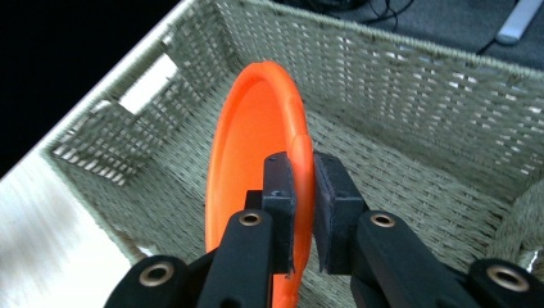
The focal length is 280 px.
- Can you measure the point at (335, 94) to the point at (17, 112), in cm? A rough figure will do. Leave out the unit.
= 69
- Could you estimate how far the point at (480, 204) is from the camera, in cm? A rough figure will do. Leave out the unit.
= 25
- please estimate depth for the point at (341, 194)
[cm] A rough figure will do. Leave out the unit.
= 8
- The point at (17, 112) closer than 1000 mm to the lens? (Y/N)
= Y.
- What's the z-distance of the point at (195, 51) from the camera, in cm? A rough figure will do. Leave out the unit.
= 36
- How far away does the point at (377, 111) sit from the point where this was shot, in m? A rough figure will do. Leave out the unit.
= 0.31
